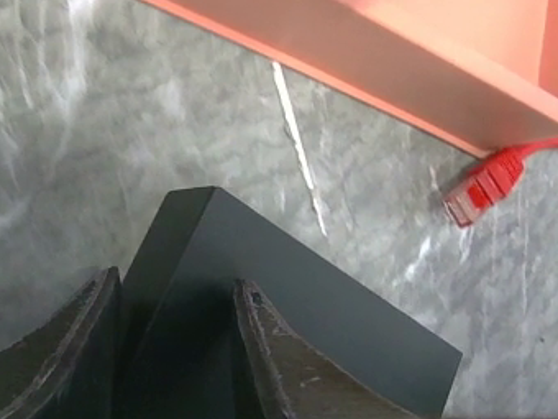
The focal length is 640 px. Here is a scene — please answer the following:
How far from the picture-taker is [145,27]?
168 millimetres

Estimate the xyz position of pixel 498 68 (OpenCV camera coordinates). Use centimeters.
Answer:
(6.2, -4.0, 19.2)

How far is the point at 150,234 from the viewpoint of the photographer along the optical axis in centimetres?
16.0

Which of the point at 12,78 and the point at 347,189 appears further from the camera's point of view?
the point at 347,189

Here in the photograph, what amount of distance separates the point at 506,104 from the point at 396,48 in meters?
0.047

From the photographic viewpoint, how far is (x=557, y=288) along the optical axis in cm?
27.4

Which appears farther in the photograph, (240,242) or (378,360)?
(378,360)

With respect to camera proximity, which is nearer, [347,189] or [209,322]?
[209,322]

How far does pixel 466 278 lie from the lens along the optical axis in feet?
0.792

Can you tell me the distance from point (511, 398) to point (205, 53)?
0.577 feet

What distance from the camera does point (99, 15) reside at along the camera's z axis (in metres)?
0.160

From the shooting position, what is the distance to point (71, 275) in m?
0.154

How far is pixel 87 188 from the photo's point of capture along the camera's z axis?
157mm

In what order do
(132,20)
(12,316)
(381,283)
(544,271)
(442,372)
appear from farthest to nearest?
1. (544,271)
2. (381,283)
3. (442,372)
4. (132,20)
5. (12,316)

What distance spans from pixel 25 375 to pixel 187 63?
4.35 inches

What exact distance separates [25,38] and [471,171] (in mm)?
161

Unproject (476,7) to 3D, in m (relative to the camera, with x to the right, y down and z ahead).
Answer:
(0.065, -0.067, 0.224)

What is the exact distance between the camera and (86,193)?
0.157 meters

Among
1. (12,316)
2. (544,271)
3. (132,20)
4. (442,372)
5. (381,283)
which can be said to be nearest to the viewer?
(12,316)

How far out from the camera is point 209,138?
0.179 meters

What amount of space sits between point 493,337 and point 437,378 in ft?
0.212

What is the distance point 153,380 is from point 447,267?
0.131 m

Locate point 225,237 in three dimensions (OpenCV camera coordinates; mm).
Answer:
(-12, 6, 148)
